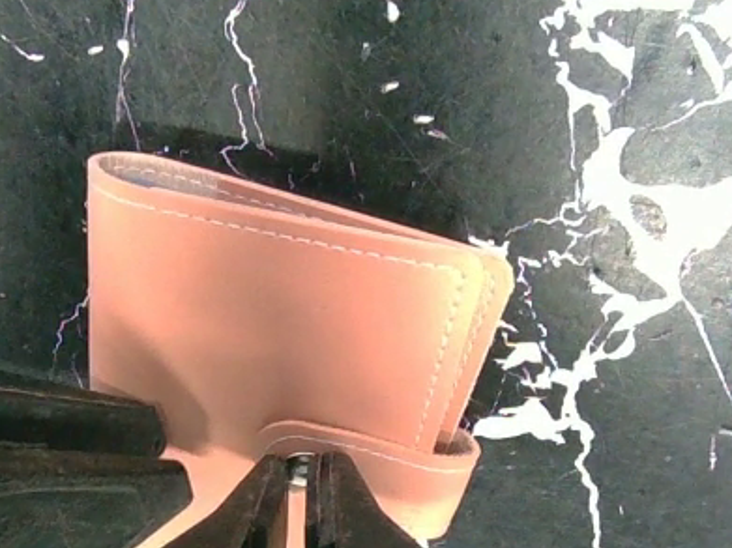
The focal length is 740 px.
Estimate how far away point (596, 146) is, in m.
0.12
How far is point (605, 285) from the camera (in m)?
0.14
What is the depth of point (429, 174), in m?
0.13
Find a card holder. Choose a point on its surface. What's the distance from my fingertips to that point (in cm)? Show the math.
Where the fingertips would meet: pixel (298, 466), depth ≈ 14.9 cm
Card holder: pixel (285, 324), depth ≈ 13.6 cm
Ahead = object depth − fingertip depth = 13.6 − 14.9 = -1.3 cm
Right of the fingertips ≈ -0.2 cm
Down from the fingertips ≈ -2.8 cm
Total distance = √(ahead² + right² + down²) = √((-1.3)² + (-0.2)² + (-2.8)²) = 3.1 cm
